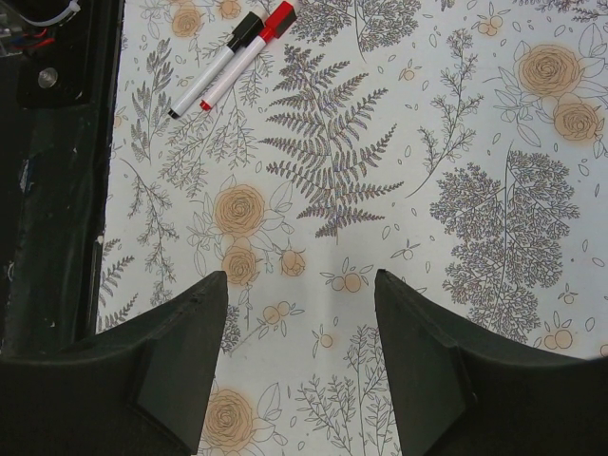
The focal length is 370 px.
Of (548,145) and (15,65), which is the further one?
(15,65)

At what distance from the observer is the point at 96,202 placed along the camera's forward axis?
0.995ft

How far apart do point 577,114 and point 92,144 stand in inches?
14.44

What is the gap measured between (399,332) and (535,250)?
174 mm

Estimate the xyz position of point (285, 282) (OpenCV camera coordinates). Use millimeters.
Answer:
(-13, 35, 262)

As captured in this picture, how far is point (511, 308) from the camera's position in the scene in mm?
233

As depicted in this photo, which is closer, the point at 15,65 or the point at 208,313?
the point at 208,313

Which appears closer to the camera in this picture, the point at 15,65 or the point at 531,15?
the point at 531,15

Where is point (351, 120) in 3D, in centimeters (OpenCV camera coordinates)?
(3.4, -8.2, 27.3)

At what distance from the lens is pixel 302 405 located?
0.246m

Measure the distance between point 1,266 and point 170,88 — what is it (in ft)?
0.671

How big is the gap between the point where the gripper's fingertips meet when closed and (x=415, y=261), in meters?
0.124

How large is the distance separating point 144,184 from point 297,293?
151 millimetres

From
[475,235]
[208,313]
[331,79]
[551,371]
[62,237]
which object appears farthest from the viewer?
[62,237]

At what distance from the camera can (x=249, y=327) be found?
262mm

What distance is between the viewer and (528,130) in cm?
24.9

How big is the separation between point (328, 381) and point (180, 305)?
16.9 cm

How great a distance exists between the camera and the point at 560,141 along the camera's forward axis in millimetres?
244

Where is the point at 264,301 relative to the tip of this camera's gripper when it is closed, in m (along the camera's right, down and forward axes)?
(-0.027, 0.030, 0.113)

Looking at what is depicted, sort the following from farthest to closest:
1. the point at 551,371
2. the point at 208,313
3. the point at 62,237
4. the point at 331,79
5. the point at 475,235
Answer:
the point at 62,237
the point at 331,79
the point at 475,235
the point at 208,313
the point at 551,371

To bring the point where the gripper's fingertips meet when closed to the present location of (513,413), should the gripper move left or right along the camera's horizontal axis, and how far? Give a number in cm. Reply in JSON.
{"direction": "right", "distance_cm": 3.3}

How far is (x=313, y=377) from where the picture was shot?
24.8cm

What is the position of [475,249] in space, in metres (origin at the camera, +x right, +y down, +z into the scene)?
(0.112, 0.011, 0.243)

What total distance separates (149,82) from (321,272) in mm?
216

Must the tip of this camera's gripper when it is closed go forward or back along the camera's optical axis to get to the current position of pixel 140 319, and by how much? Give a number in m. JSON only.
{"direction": "back", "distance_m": 0.055}

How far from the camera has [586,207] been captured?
23.4cm

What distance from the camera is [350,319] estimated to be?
0.820 ft
